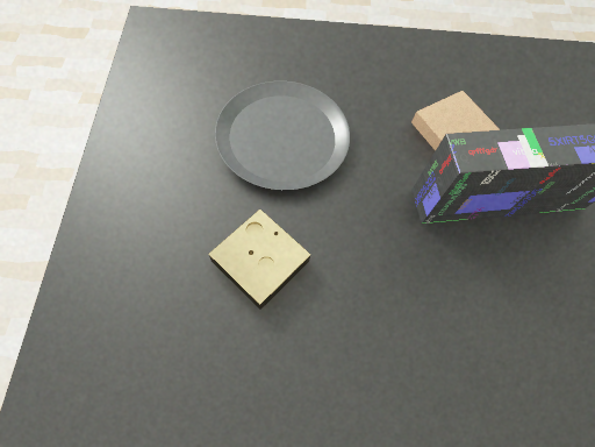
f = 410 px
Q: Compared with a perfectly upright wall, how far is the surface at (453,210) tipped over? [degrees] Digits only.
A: 0
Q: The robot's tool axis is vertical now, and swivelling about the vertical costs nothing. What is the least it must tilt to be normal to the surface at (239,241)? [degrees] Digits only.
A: 0
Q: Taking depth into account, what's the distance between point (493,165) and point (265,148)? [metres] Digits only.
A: 0.291
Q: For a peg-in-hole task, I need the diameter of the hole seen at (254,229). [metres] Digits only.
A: 0.021
